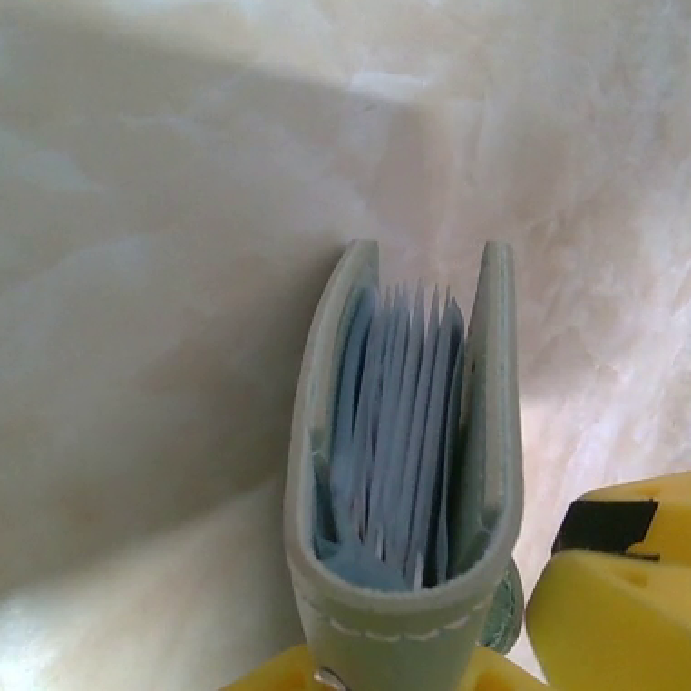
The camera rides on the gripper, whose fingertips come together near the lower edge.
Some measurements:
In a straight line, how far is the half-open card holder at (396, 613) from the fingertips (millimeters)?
41 millimeters

